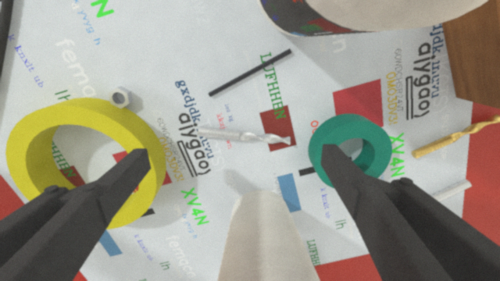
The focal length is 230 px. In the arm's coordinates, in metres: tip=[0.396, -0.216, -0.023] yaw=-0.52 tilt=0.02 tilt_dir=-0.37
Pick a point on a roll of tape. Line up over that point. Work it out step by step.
Roll of tape: pixel (348, 129)
Spot straight below the gripper: (236, 130)
Gap right in the picture: about 0.078 m
Gap up in the picture: about 0.004 m
Picture right, in the arm's axes = (cos(yaw), sin(yaw)) = (cos(-0.52), sin(-0.52)) = (0.868, -0.497)
Picture up, in the arm's axes = (-sin(yaw), cos(yaw)) = (0.497, 0.868)
Move = gap right * picture right + gap up * picture up = 0.078 * (0.868, -0.497) + 0.004 * (0.497, 0.868) = (0.070, -0.035) m
Goal = tip + move = (0.396, -0.216) + (0.070, -0.035) = (0.466, -0.251) m
Distance to move = sqrt(0.070^2 + (-0.035)^2) = 0.078 m
Lined up to begin with (within 0.02 m)? 0.078 >= 0.02, so no
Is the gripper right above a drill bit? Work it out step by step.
Drill bit: pixel (240, 135)
Spot straight below the gripper: (236, 130)
Gap right in the picture: about 0.001 m
Gap up in the picture: about -0.003 m
Picture right, in the arm's axes = (cos(yaw), sin(yaw)) = (cos(-0.52), sin(-0.52)) = (0.868, -0.497)
Picture up, in the arm's axes = (-sin(yaw), cos(yaw)) = (0.497, 0.868)
Move = gap right * picture right + gap up * picture up = 0.001 * (0.868, -0.497) + (-0.003) * (0.497, 0.868) = (-0.001, -0.003) m
Goal = tip + move = (0.396, -0.216) + (-0.001, -0.003) = (0.395, -0.219) m
Distance to move = sqrt((-0.001)^2 + (-0.003)^2) = 0.003 m
Lined up (within 0.02 m)? 0.003 < 0.02, so yes
